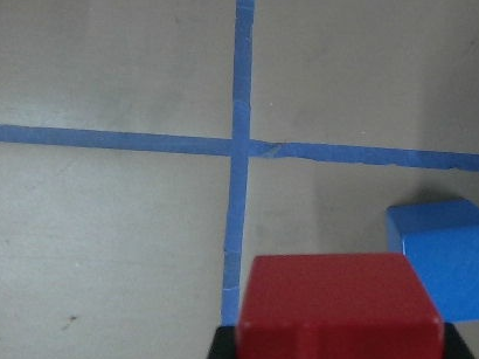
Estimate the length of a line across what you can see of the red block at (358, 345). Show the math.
Real size ≈ 4.8 cm
Endpoints: (237, 345), (442, 345)
Apparent size = 442 − 237 = 205 px
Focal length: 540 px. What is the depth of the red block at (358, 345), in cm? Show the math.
Distance from the camera = focal length × real size / apparent size = 540 × 4.8 / 205 = 12.6 cm
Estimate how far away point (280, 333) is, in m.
0.128
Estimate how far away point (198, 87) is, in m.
0.300
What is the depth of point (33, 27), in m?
0.295
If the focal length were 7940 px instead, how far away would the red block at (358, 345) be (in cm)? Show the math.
Distance from the camera = focal length × real size / apparent size = 7940 × 4.8 / 205 = 185.9 cm
